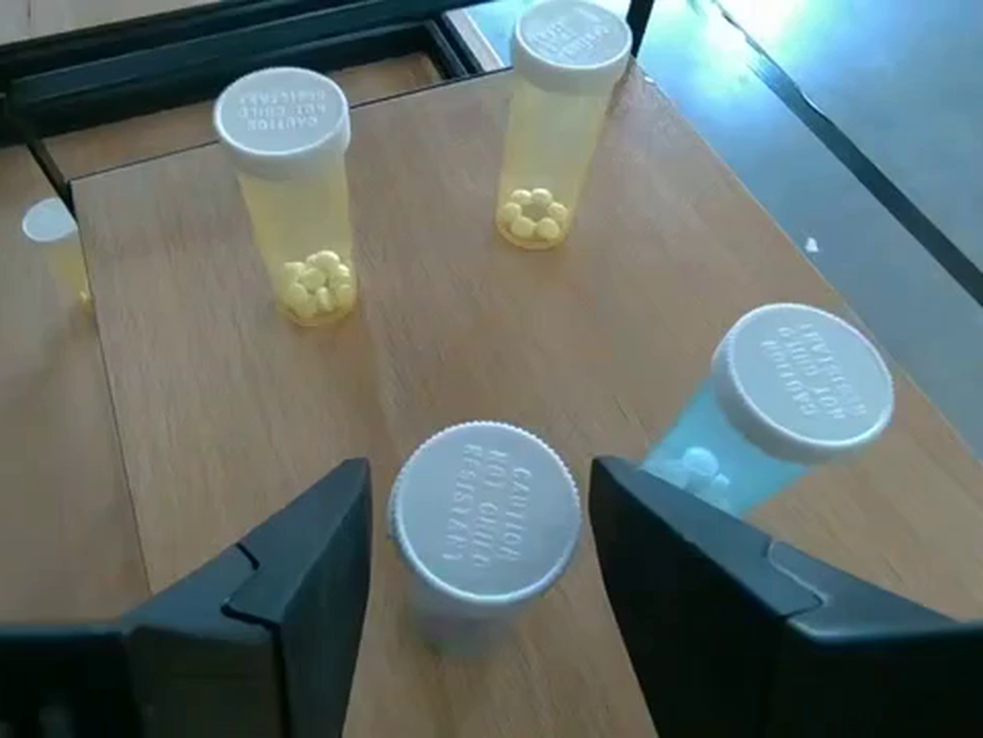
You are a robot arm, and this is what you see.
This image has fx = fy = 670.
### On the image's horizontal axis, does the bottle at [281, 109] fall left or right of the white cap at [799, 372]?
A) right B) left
B

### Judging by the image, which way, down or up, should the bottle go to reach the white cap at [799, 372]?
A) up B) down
B

